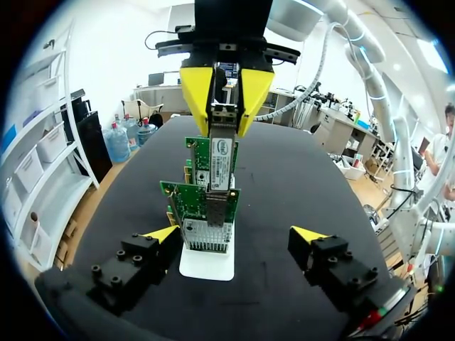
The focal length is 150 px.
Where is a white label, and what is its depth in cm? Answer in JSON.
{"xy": [222, 145], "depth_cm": 8.2}
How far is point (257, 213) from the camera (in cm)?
28.2
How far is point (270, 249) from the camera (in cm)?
22.4
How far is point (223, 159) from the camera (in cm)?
8.7
